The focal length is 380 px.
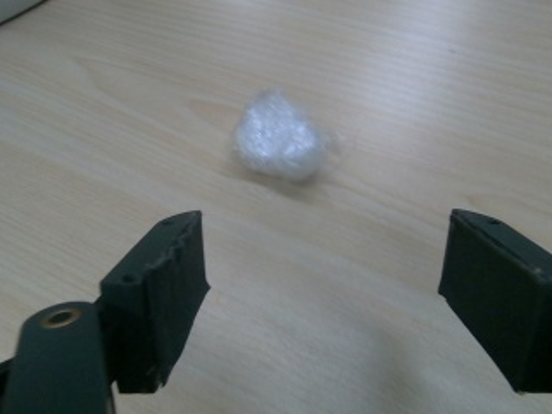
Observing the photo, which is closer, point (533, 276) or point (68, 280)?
point (533, 276)

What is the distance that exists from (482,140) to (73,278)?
194 millimetres

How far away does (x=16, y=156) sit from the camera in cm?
18.0

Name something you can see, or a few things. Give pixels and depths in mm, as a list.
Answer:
- wad (282, 135): 173 mm

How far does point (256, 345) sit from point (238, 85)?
0.465 ft

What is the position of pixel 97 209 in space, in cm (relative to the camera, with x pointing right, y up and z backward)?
(-7.6, -0.1, -16.2)

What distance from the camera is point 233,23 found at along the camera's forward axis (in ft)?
0.82

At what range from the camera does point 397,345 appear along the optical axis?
12.7 cm

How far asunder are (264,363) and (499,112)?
17.5 cm

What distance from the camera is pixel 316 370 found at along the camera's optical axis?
0.405 ft

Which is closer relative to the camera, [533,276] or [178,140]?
[533,276]

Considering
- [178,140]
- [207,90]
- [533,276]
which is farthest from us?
[207,90]

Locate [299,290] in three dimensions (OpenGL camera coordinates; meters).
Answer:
(0.009, -0.031, -0.140)

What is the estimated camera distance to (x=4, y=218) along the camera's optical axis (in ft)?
0.52

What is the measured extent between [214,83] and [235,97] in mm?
17

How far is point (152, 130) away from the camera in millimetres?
189

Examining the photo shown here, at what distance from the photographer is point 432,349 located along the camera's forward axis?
0.13 metres

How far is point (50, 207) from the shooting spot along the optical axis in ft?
0.53
